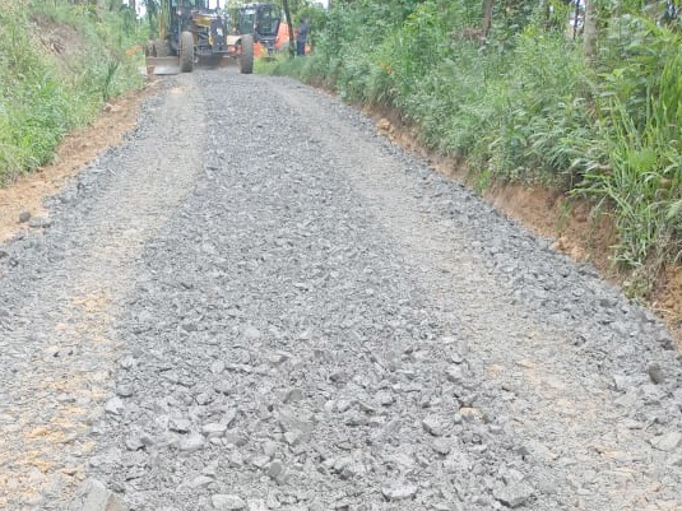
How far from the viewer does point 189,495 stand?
2.71 meters

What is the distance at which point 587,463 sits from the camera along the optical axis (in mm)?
3013

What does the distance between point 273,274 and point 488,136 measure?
325 cm

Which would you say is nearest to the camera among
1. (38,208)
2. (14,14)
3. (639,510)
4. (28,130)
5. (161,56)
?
(639,510)

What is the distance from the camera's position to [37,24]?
45.1 ft

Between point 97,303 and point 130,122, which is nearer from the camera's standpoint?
point 97,303

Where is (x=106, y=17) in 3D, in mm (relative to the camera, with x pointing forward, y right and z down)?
(21338, -7040, -7152)

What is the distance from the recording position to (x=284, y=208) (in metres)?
6.42

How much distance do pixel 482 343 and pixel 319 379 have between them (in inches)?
39.6

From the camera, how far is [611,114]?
5.63 metres

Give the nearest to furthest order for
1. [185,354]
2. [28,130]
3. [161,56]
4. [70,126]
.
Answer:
[185,354] < [28,130] < [70,126] < [161,56]

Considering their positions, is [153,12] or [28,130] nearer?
[28,130]

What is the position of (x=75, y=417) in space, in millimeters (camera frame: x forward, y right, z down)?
(3180, -1187, 725)

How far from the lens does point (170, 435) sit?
120 inches

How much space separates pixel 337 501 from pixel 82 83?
36.3 ft

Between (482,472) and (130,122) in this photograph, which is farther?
(130,122)

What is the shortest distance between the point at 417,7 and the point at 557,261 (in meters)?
8.36

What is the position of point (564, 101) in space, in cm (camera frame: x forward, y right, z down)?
(632, 194, -135)

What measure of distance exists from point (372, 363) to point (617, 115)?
325 cm

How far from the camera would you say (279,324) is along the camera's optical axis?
4175 mm

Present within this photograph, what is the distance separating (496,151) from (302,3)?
64.8 feet

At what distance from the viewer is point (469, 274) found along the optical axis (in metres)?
5.07

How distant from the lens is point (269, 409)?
3.28 m
